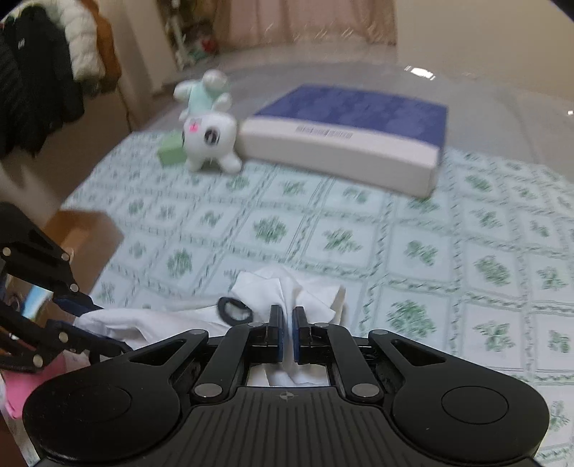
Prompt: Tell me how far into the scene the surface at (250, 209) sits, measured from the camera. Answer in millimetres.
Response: About 395mm

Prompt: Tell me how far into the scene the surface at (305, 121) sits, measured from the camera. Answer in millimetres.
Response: About 433mm

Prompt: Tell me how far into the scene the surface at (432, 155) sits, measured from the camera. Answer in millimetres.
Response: About 318mm

